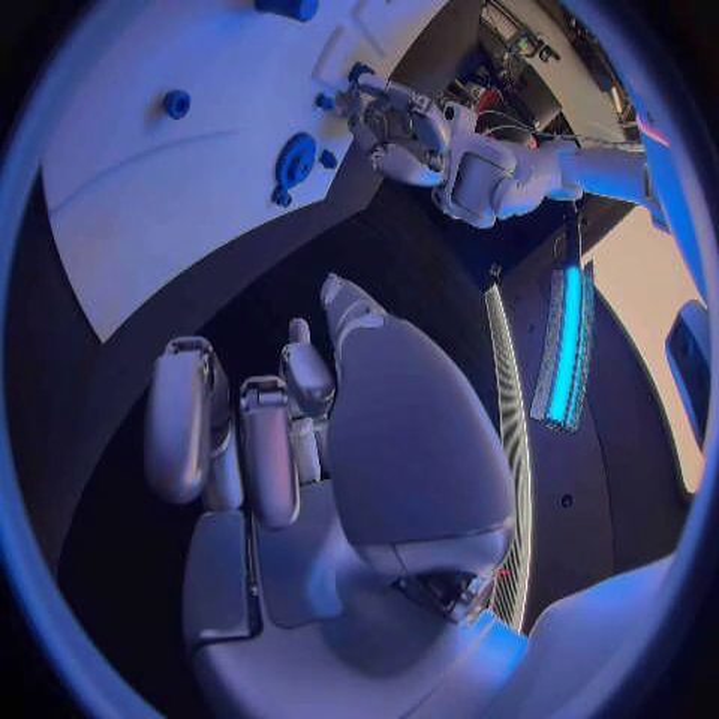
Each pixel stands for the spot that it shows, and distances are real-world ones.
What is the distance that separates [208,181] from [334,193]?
0.34 m

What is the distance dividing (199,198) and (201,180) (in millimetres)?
15

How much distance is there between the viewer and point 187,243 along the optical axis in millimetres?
143

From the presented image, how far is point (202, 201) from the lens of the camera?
0.13m

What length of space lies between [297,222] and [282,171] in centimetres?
17.2

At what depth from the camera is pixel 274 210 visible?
24.6 centimetres

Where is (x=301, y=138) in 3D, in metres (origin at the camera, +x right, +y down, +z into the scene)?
(-0.059, -0.200, 0.171)

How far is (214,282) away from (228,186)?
4.88 inches

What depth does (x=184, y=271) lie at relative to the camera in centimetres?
16.7

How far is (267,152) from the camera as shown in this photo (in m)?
0.16

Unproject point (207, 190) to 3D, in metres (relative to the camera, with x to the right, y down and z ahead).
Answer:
(-0.129, -0.119, 0.126)

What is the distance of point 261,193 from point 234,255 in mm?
83

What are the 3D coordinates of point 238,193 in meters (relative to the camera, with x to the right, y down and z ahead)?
(-0.121, -0.140, 0.165)

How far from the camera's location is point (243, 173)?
150mm

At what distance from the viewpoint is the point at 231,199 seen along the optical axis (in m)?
0.16

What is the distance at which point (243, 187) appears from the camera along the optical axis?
0.17 m

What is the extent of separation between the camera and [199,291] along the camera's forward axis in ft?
0.70

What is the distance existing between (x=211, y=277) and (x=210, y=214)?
9.3 cm
